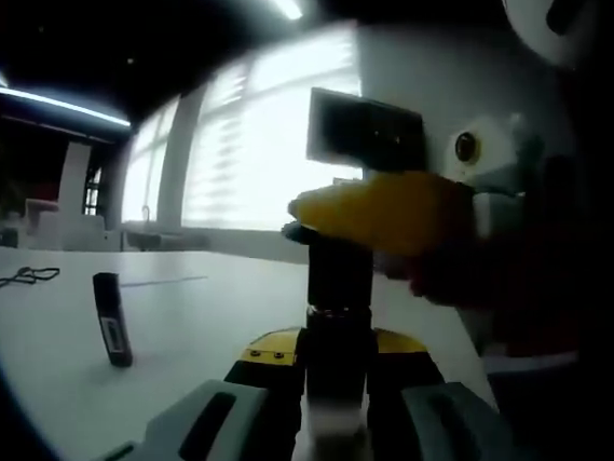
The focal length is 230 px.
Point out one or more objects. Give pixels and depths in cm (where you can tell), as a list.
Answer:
- bench (189, 327): 27.7 cm
- cable (17, 274)
- cosmetic bottle (338, 339): 9.3 cm

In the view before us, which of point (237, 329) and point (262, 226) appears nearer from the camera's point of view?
point (237, 329)

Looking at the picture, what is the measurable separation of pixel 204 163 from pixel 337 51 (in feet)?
5.230

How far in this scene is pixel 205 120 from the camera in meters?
2.124

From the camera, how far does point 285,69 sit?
1.650 m

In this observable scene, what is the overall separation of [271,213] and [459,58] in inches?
68.62

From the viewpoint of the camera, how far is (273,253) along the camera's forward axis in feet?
5.266

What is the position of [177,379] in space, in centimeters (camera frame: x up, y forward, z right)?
(-13.7, 15.5, -12.5)

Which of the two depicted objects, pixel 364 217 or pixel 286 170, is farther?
pixel 286 170

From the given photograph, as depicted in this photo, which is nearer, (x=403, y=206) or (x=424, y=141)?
(x=403, y=206)

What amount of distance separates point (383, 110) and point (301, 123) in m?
0.718

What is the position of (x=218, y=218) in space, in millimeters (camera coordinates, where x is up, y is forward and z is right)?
(104, 1903, -776)

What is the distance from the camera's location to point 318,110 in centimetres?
94.0

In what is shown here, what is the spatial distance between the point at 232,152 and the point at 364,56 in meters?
1.339

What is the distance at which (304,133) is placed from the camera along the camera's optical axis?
5.002 feet

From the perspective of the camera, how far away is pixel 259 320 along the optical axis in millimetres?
335

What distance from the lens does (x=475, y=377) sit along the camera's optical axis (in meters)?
0.135

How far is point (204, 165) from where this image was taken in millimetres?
2052
